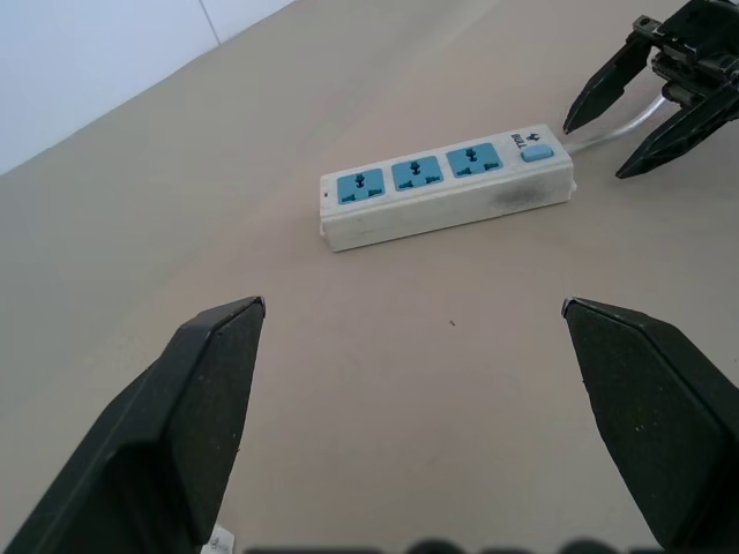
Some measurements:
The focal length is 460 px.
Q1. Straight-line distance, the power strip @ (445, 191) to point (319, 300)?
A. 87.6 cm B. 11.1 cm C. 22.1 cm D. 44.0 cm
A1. B

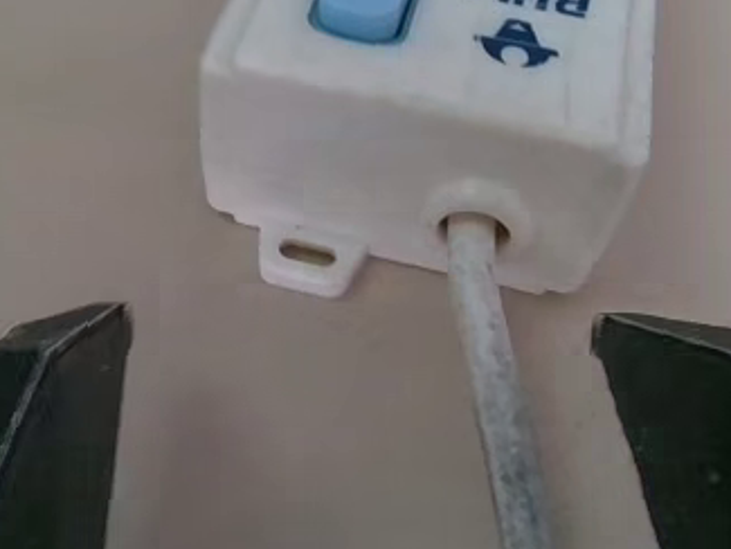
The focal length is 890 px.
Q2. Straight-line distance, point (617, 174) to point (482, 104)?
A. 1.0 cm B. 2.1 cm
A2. B

